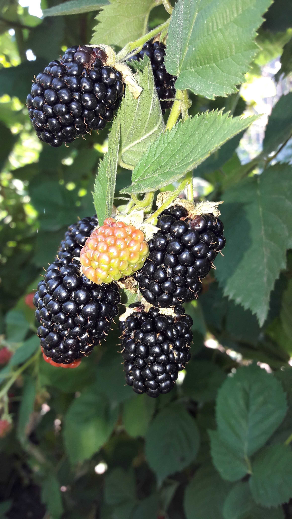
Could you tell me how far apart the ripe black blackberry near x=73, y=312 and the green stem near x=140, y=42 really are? Roughly 0.078 metres.
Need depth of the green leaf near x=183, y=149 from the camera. Roughly 0.099 metres from the viewpoint.
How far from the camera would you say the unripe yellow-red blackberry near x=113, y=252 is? Looks like 0.109 metres.
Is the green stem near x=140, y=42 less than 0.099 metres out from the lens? no
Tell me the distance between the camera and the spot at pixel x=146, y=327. 0.125 metres from the camera.
